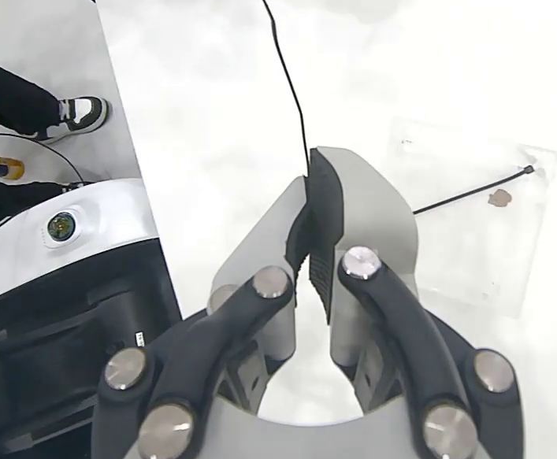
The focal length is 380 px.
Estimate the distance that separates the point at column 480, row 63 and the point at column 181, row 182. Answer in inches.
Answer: 9.7 inches
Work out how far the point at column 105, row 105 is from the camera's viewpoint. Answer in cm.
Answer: 107.0 centimeters
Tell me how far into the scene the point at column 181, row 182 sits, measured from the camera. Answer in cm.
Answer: 31.5 centimeters
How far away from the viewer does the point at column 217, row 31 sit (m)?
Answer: 0.304 meters
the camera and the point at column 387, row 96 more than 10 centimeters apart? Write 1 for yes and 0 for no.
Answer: 1
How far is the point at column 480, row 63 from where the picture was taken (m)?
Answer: 0.232 meters
